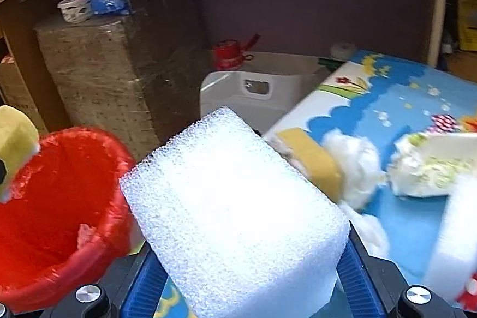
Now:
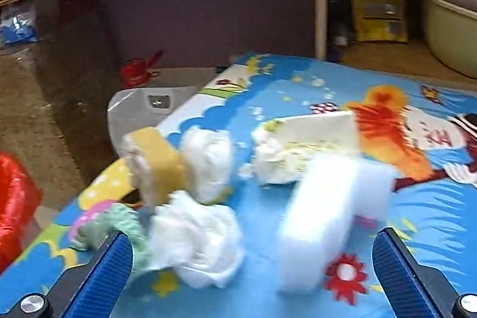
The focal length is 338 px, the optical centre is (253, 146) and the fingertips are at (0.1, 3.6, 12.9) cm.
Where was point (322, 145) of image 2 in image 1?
[458, 163]
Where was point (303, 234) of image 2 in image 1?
[458, 253]
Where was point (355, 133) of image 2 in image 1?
out of view
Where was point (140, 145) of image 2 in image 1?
[293, 149]
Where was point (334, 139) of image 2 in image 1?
[469, 159]
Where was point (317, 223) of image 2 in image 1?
[470, 244]
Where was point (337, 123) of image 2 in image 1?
[473, 144]
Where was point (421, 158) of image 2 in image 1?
out of view
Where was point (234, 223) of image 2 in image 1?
[384, 234]
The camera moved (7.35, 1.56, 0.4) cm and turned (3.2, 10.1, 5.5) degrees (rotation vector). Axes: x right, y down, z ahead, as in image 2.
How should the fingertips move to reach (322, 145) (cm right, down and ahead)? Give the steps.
In image 1: (458, 163)
Lens distortion: too large to triangulate
Depth by eye: about 27.1 cm
Right of the camera = (x - centre x) * depth / focal length = (322 - 253) * 27.1 / 338 = 5.5 cm
Down from the camera = (y - centre y) * depth / focal length = (145 - 146) * 27.1 / 338 = -0.1 cm
From the fingertips = (right, down, depth) - fingertips = (5.5, -0.1, 27.1) - (0.1, 3.6, 12.9) = (5.4, -3.7, 14.2) cm
Would the fingertips close on that exact spot? no
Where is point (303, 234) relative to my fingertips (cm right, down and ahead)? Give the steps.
In image 1: (458, 253)
Lens distortion: too large to triangulate
Depth by eye: about 18.5 cm
Right of the camera: about 2.8 cm
Down from the camera: about 5.0 cm
From the fingertips = (right, down, depth) - fingertips = (2.8, 5.0, 18.5) - (0.1, 3.6, 12.9) = (2.7, 1.4, 5.6) cm
Would the fingertips close on that exact spot? no
